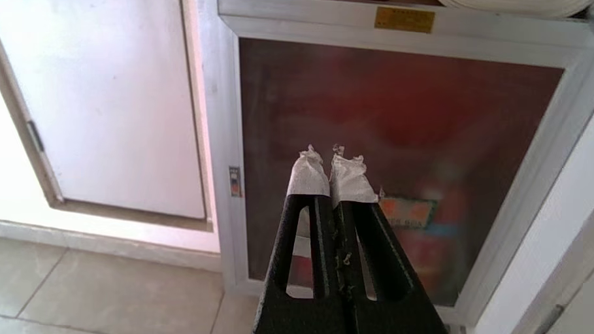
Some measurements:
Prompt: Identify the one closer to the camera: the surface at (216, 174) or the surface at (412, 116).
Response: the surface at (412, 116)

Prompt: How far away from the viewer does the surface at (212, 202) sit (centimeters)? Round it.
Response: 132 cm

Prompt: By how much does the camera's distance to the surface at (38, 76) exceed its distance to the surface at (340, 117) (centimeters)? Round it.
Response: 32 cm

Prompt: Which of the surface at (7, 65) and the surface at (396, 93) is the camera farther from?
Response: the surface at (7, 65)

